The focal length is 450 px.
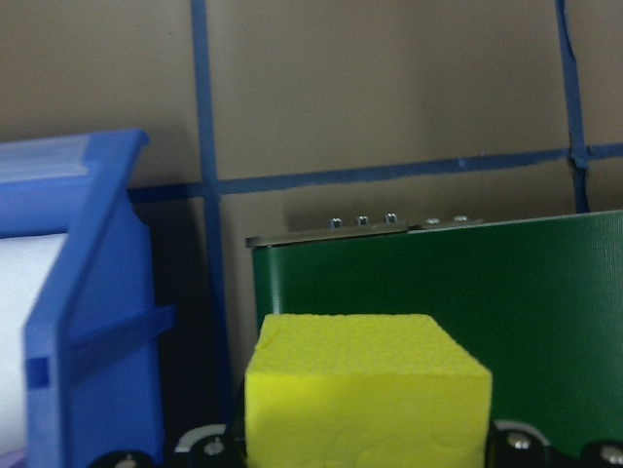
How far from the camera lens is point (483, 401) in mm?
109

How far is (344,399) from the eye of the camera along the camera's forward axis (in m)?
0.108

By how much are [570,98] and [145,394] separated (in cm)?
32.2

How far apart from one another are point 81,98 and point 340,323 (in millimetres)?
252

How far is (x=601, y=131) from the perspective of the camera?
298 millimetres

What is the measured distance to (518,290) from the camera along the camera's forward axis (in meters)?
0.225

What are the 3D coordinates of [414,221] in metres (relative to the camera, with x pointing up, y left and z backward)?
(0.008, -0.065, -0.296)

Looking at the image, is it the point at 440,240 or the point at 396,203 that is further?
the point at 396,203

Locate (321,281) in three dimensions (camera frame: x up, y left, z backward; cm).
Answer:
(-2.3, -0.3, -22.4)

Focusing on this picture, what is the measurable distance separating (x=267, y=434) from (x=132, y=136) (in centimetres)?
19.1

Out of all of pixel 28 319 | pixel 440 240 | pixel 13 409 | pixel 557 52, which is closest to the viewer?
pixel 28 319

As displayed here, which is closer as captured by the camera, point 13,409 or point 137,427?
point 137,427

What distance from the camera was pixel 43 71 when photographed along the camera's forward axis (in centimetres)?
30.0

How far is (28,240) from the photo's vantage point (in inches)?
10.33

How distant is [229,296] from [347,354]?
183mm

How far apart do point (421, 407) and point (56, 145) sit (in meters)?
0.231

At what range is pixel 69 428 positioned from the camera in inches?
6.15

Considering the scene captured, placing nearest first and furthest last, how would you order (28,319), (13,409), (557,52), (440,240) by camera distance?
1. (28,319)
2. (440,240)
3. (13,409)
4. (557,52)

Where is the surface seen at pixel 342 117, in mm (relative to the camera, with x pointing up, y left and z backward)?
(77, -18, -298)

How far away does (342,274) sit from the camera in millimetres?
224

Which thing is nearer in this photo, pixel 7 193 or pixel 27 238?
pixel 7 193

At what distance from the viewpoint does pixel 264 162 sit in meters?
0.297

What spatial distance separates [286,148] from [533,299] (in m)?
0.172
